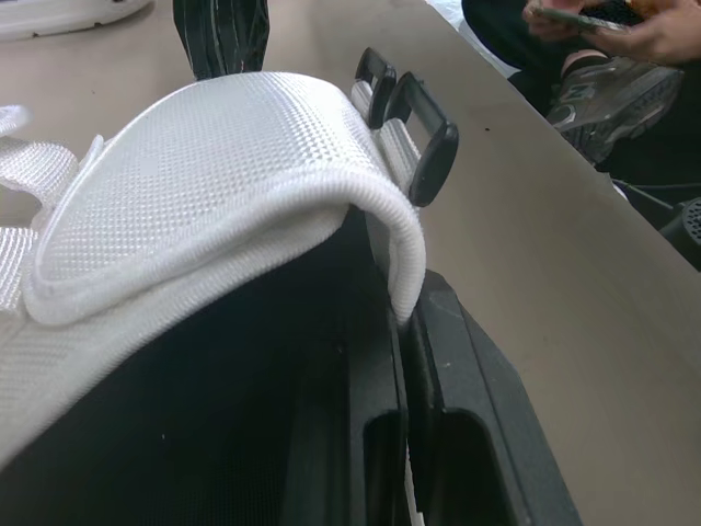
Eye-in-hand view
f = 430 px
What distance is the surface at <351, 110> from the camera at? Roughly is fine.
Approximately 9 cm
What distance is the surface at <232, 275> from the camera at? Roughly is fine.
Approximately 6 cm
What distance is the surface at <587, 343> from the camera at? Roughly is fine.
Approximately 13 cm
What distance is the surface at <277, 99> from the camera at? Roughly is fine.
Approximately 8 cm
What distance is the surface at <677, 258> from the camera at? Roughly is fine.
Approximately 15 cm
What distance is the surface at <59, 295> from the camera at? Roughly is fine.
Approximately 7 cm
